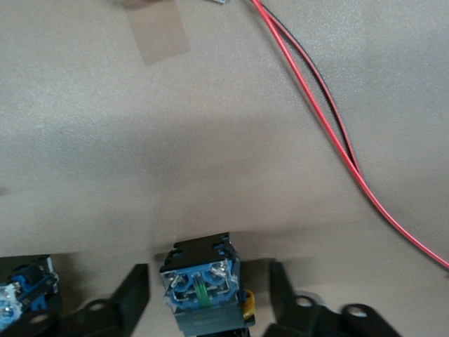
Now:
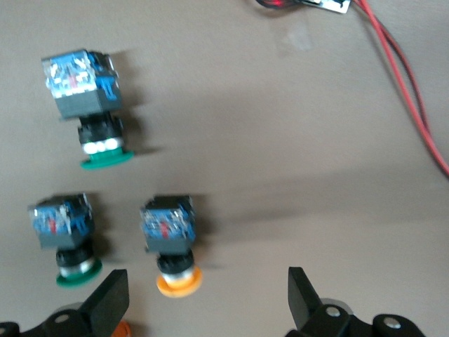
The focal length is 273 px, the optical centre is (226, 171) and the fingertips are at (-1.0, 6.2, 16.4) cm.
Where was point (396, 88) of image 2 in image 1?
[309, 109]
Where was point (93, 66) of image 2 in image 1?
out of view
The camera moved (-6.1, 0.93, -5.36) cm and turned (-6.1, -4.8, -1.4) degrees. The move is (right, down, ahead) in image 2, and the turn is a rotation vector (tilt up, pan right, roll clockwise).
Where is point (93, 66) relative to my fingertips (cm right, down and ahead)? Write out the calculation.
Match in image 1: out of view, so can't triangulate
Depth ≈ 17.8 cm
Right of the camera = (x - centre x) * depth / focal length = (93 - 226) * 17.8 / 273 = -8.7 cm
Down from the camera = (y - centre y) * depth / focal length = (66 - 171) * 17.8 / 273 = -6.8 cm
Offset = (right, down, depth) - fingertips = (-8.7, -6.8, 17.8) - (-1.0, 6.2, 16.4) = (-7.7, -13.0, 1.4) cm
If I closed now, would that point be between the fingertips? no
